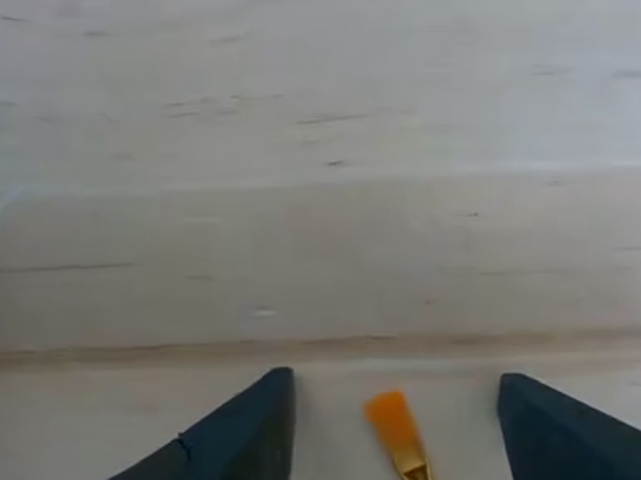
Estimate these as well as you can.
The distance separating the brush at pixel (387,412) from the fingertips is 1.3 centimetres.
